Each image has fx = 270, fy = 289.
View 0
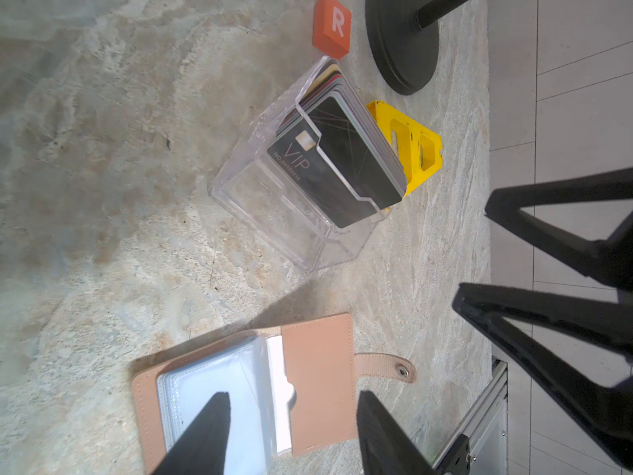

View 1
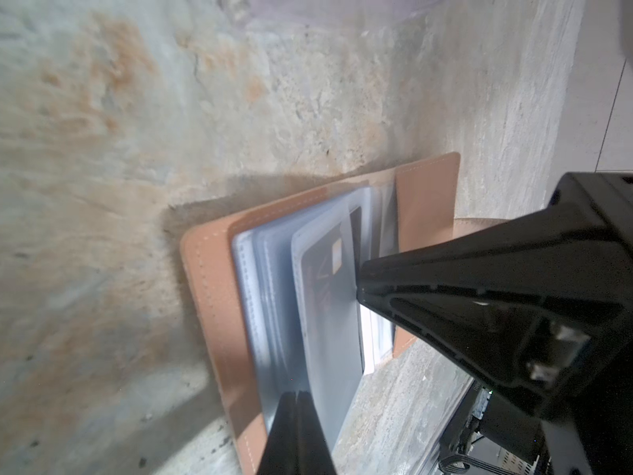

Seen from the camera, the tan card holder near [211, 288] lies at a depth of seven centimetres.
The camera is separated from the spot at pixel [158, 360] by seven centimetres.
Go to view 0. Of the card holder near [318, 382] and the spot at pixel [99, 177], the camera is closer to the spot at pixel [99, 177].
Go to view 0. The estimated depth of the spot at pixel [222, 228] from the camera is eighteen centimetres.
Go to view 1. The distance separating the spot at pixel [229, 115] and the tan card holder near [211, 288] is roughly five centimetres.
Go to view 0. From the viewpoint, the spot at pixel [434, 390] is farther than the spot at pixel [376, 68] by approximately eleven centimetres.
